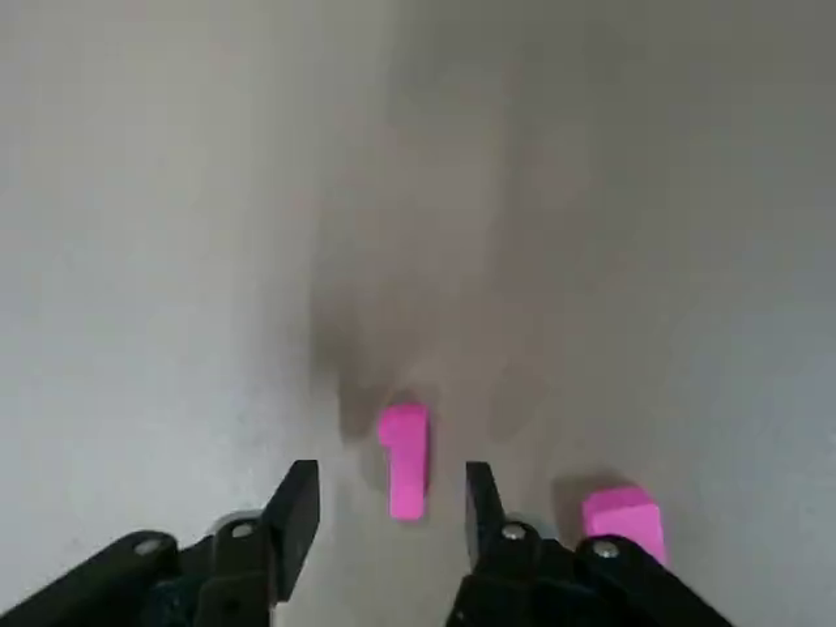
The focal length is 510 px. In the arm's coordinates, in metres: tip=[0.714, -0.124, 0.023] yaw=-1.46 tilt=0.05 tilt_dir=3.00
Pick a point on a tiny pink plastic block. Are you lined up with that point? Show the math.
Tiny pink plastic block: pixel (625, 512)
Spot straight below the gripper: (397, 463)
Gap right in the image ≈ 0.077 m
Gap up in the image ≈ -0.016 m
Image right, in the arm's axes = (cos(yaw), sin(yaw)) = (cos(-1.46), sin(-1.46)) = (0.111, -0.994)
Image up, in the arm's axes = (-sin(yaw), cos(yaw)) = (0.994, 0.111)
Move = gap right × image right + gap up × image up = 0.077 × (0.111, -0.994) + (-0.016) × (0.994, 0.111) = (-0.007, -0.078) m
Goal = tip + move = (0.714, -0.124) + (-0.007, -0.078) = (0.707, -0.202) m
Distance to move = √((-0.007)² + (-0.078)²) = 0.078 m
Lined up (within 0.02 m)? 0.078 ≥ 0.02, so no
